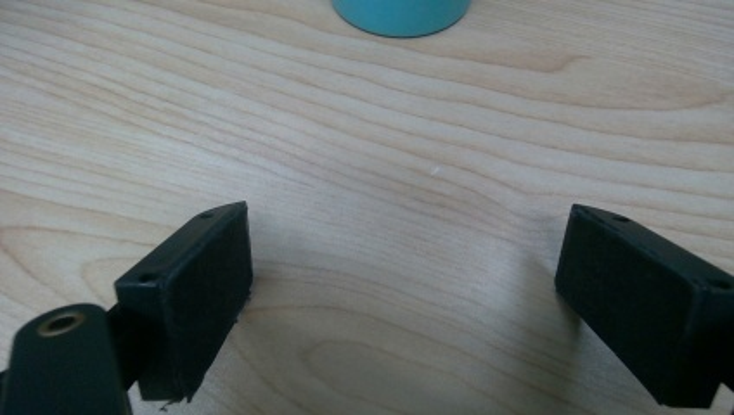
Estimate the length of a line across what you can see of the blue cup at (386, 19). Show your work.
Real span: about 4.4 cm
Edge pixels: (343, 19), (459, 19)
Span in pixels = 459 - 343 = 116 px
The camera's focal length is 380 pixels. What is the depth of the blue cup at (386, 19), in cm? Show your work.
Depth = focal length * real span / span in pixels = 380 * 4.4 / 116 = 14.4 cm
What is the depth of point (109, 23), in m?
0.150
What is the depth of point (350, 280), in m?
0.099
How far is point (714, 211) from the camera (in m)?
0.107
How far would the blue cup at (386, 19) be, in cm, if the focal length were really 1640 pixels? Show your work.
Depth = focal length * real span / span in pixels = 1640 * 4.4 / 116 = 62.2 cm
